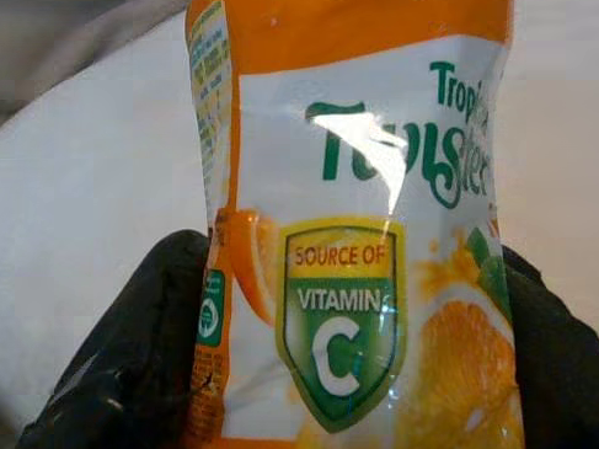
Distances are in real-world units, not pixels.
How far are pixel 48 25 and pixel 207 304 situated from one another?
385mm

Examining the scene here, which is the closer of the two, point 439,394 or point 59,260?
point 439,394

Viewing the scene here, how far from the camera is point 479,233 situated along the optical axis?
6.7cm

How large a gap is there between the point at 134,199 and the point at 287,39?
206 mm

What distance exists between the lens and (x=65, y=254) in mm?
247

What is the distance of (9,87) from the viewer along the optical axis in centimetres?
36.2

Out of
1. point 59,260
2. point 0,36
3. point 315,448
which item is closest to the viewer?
point 315,448

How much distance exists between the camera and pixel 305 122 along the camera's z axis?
0.07 metres

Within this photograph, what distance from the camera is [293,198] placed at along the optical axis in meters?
0.07

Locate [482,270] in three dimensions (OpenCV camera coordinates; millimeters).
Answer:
(24, 6, 66)

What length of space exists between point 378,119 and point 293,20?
1.8 centimetres

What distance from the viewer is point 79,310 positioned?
0.23 m

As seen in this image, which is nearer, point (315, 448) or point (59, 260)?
point (315, 448)

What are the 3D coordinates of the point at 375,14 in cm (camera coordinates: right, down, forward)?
(1.0, -2.8, 6.5)

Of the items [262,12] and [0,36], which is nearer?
[262,12]

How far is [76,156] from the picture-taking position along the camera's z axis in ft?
0.96

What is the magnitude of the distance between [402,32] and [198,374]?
0.174 feet

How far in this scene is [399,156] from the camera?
2.51 inches

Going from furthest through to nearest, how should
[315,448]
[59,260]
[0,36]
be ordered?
1. [0,36]
2. [59,260]
3. [315,448]

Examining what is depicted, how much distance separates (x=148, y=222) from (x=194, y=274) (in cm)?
17.6

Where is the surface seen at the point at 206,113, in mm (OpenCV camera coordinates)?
(-14, -17, 75)

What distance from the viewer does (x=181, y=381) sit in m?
0.07

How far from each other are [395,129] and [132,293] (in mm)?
43
